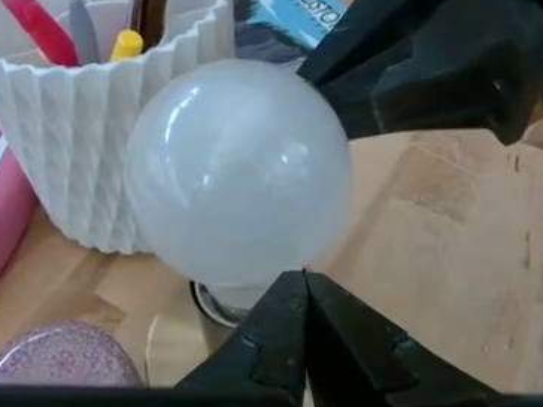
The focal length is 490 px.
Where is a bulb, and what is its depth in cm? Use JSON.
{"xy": [239, 160], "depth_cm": 10.5}
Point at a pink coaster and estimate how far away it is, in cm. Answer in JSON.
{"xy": [67, 354], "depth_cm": 18.9}
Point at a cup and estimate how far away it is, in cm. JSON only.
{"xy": [64, 109], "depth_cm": 17.7}
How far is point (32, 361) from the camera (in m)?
0.187
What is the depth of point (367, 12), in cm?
14.0
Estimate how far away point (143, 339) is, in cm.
23.2
